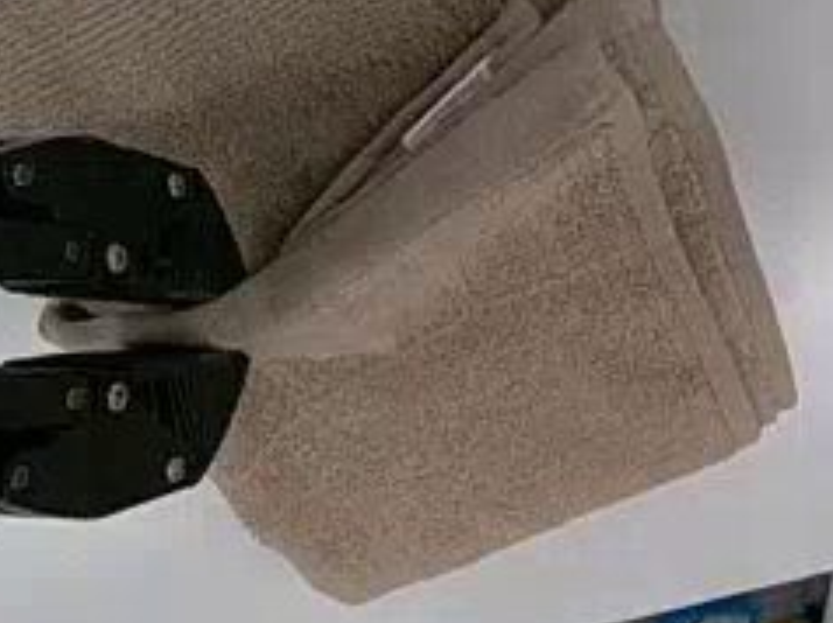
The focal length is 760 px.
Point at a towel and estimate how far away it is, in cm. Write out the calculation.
Location: (502, 316)
Edges: (219, 480), (722, 156)
Size in pixels = sqrt((722 - 219)**2 + (480 - 156)**2) = 598 px
True size ~ 17.4 cm
Depth = focal length * true size / size in pixels = 760 * 17.4 / 598 = 22.1 cm
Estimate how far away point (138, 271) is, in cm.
15.9
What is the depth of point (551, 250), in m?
0.21
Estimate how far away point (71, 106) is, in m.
0.20
